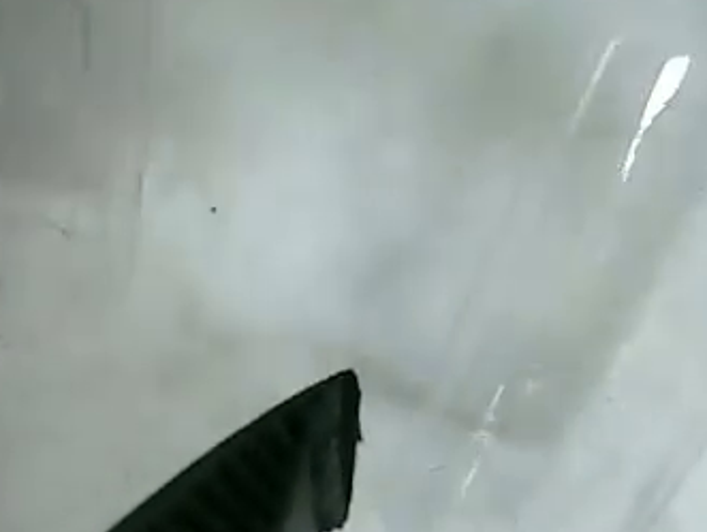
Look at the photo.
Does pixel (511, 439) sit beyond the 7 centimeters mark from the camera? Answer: Yep.
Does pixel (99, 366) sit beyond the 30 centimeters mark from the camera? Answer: Nope.
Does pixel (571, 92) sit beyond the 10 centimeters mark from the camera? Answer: Yep.
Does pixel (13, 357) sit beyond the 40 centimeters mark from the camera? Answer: Nope.
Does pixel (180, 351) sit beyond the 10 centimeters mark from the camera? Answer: Yep.
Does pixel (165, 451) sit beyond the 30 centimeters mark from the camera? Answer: Nope.
